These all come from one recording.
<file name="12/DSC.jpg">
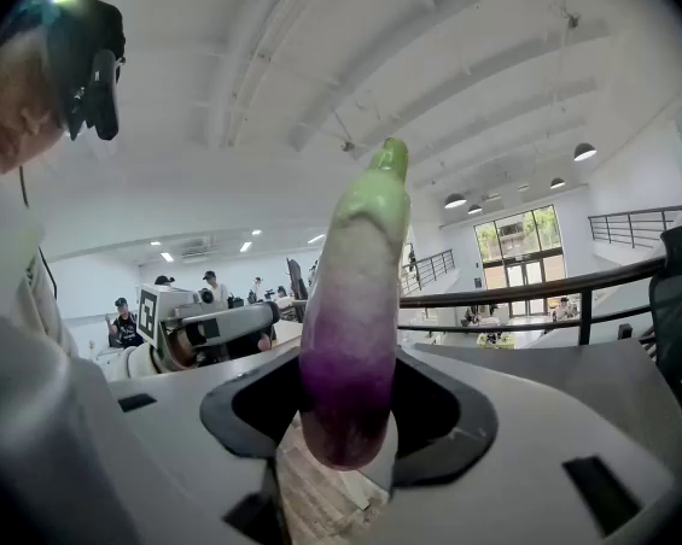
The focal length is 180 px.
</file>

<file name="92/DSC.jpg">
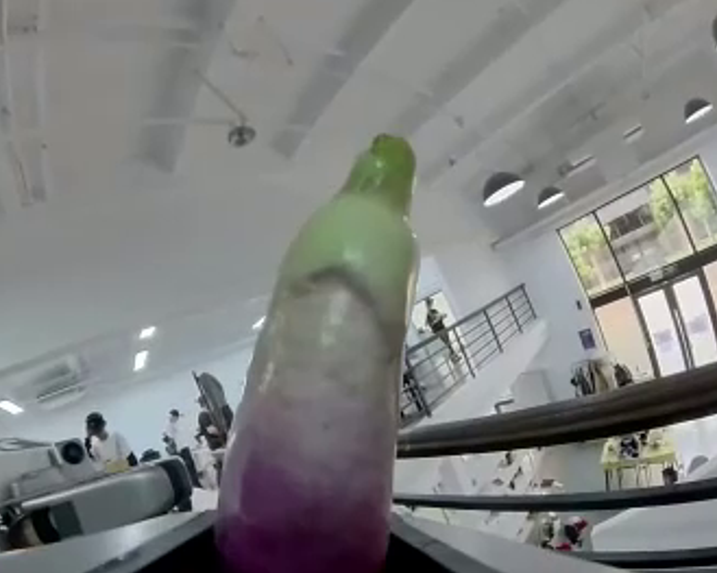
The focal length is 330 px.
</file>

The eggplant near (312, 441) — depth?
Around 0.07 metres
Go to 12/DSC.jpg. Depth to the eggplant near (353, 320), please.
Around 0.07 metres
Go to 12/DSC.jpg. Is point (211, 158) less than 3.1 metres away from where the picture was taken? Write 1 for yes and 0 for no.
1
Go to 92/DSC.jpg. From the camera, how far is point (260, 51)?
Around 2.24 metres
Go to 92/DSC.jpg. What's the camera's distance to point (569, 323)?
Around 5.91 metres
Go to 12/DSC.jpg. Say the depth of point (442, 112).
Around 2.21 metres
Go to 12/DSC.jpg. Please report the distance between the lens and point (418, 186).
Around 4.66 metres
